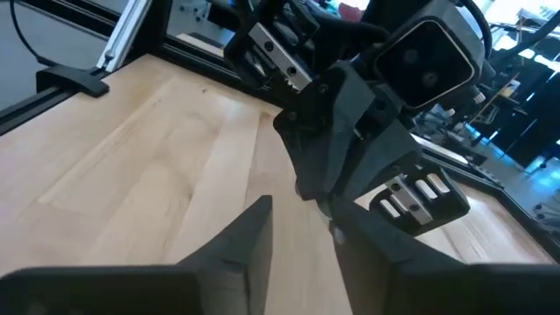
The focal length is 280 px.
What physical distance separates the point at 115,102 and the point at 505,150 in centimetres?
488.3

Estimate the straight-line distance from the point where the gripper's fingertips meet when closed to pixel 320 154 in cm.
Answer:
2.9

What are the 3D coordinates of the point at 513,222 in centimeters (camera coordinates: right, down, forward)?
(42.8, 11.6, 51.1)

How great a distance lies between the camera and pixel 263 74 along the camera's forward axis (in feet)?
0.621

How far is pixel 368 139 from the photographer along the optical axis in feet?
0.515

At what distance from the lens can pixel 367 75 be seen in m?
0.179

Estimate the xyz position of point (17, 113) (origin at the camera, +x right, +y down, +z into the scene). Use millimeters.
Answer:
(-218, -38, 236)

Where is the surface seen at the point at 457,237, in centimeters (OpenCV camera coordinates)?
(24.3, 10.7, 38.1)

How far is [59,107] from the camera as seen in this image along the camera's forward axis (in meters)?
0.262

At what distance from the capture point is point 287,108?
174mm

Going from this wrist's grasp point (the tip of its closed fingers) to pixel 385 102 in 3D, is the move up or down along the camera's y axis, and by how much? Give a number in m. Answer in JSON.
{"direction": "up", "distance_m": 0.052}

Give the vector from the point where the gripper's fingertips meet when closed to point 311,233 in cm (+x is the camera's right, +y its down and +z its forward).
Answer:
(2.2, 5.2, 16.1)

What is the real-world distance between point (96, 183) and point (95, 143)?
0.050 metres

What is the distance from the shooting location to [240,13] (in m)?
0.172

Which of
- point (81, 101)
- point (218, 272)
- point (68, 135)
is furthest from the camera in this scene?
point (81, 101)

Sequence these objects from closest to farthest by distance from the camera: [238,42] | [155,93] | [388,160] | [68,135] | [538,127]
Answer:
[388,160] < [238,42] < [68,135] < [155,93] < [538,127]

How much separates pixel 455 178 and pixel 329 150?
0.551 metres

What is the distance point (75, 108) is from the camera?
0.269 m

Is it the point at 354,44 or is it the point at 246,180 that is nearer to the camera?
the point at 354,44

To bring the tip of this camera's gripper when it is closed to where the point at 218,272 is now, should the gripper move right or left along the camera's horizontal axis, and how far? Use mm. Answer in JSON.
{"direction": "left", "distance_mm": 18}

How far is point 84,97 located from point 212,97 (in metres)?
0.159

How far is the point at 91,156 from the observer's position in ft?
0.762

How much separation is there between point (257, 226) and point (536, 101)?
15.890 ft

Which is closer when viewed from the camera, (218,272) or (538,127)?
(218,272)

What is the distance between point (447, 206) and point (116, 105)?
31.7 centimetres

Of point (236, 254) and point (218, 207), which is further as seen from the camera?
point (218, 207)

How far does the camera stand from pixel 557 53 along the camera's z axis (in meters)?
3.366
